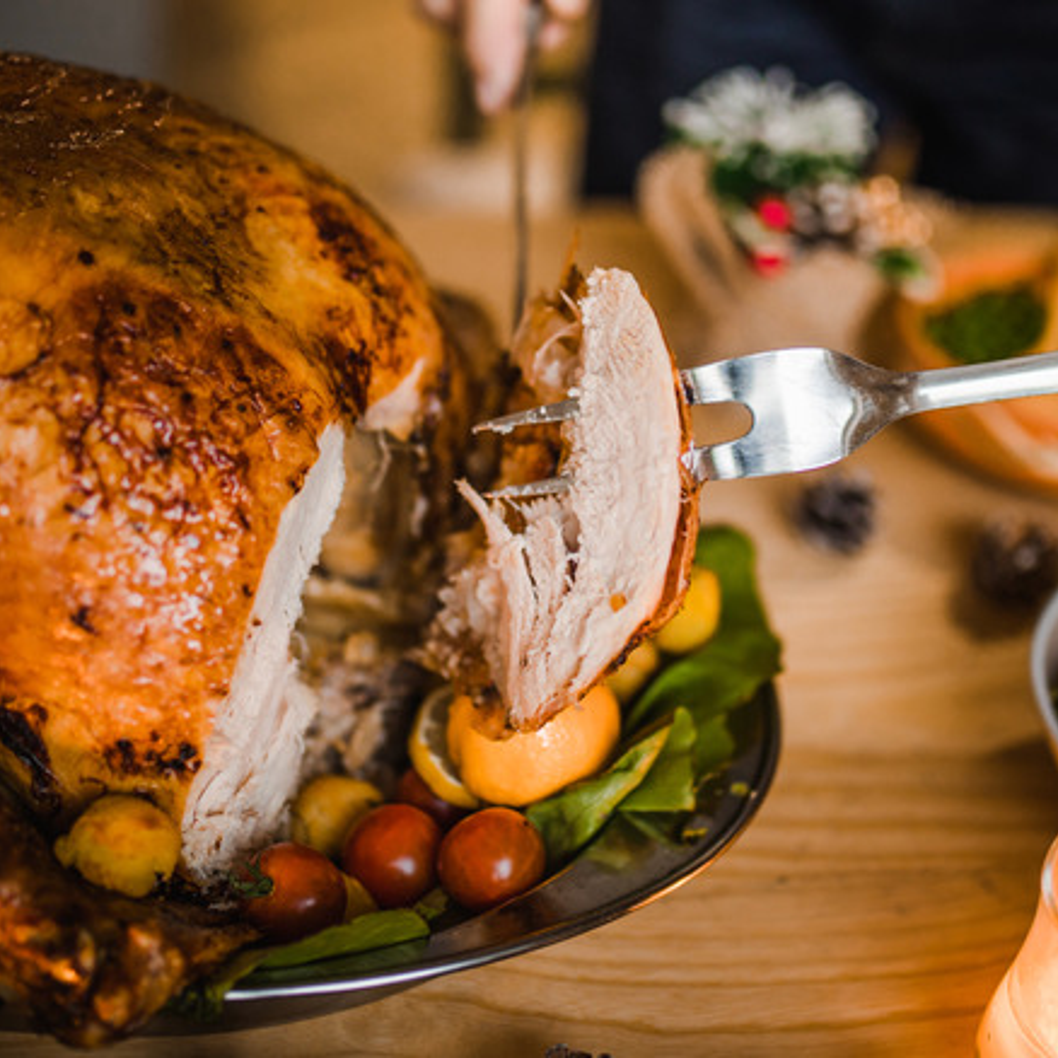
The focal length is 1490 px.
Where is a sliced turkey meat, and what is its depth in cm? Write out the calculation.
Position in the image: (585, 530)
Edges: (518, 728), (634, 283)
Size in the image = √((634 − 518)² + (728 − 283)²) = 460 px
True size ≈ 13.0 cm
Depth = focal length × true size / size in the image = 1490 × 13.0 / 460 = 42.1 cm
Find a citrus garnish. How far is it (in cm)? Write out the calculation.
Position in the image: (532, 750)
Edges: (438, 791), (617, 733)
Size in the image = √((617 − 438)² + (791 − 733)²) = 188 px
True size ≈ 5.8 cm
Depth = focal length × true size / size in the image = 1490 × 5.8 / 188 = 46.0 cm
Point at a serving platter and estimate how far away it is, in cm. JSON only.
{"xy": [455, 938], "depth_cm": 41.3}
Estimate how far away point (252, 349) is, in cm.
42.1
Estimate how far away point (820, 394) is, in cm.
43.3
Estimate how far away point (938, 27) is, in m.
0.894
